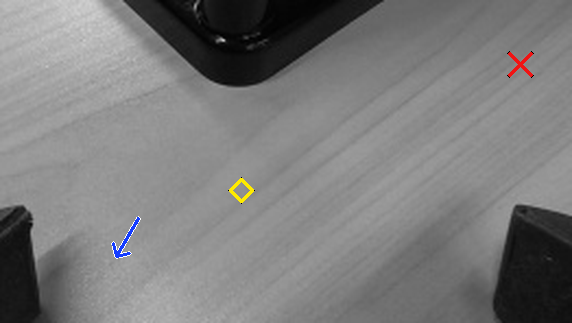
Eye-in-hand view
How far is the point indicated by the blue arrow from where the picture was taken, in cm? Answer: 9.7 centimetres.
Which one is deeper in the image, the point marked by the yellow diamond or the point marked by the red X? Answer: The point marked by the red X.
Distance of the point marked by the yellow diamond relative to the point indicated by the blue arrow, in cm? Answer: 3.2 centimetres.
